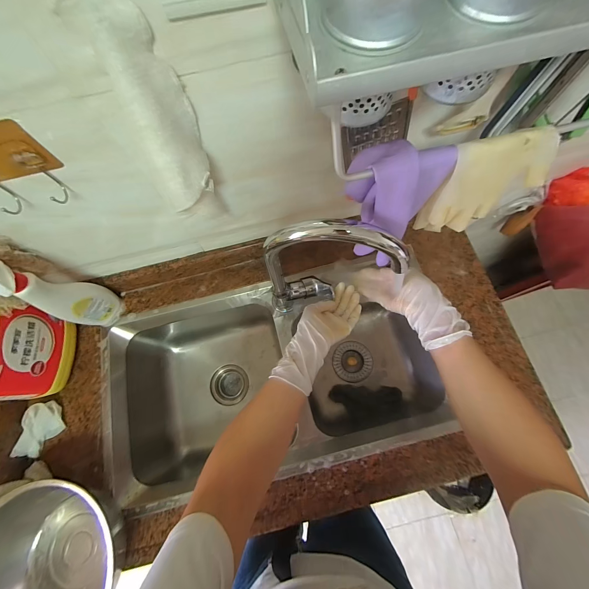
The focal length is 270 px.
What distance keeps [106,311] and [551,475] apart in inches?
30.01

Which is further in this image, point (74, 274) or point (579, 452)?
point (579, 452)

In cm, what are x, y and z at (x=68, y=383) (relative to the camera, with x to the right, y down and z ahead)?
(-49.0, 19.2, 57.7)

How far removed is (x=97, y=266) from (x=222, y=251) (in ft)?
0.861

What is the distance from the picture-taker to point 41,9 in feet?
0.672

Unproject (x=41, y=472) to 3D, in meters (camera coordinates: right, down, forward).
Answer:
(-0.498, 0.351, 0.524)

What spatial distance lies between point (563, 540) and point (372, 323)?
21.16 inches

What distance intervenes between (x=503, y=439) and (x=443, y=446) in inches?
9.49

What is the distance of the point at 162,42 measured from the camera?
0.785 feet

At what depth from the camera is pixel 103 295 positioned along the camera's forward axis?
56.9 cm

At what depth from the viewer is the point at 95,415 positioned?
56.5 cm

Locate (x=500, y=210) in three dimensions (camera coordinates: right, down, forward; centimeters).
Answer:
(58.3, -23.8, 75.2)

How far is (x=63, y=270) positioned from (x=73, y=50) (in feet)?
1.400

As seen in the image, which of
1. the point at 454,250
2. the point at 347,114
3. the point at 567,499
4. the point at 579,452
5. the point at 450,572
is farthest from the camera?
the point at 579,452

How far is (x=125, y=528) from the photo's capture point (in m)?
0.491

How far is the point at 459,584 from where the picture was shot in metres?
1.084

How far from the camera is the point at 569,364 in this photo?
128.8 centimetres

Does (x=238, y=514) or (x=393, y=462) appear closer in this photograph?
(x=238, y=514)

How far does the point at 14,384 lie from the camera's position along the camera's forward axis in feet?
1.527

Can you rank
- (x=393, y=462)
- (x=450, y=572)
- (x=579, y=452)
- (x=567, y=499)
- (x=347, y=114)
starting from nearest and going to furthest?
(x=347, y=114) < (x=567, y=499) < (x=393, y=462) < (x=450, y=572) < (x=579, y=452)

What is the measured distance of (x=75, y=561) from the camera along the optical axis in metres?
0.492

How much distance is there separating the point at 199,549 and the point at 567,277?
1.064 m

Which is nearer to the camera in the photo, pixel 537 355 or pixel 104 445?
pixel 104 445
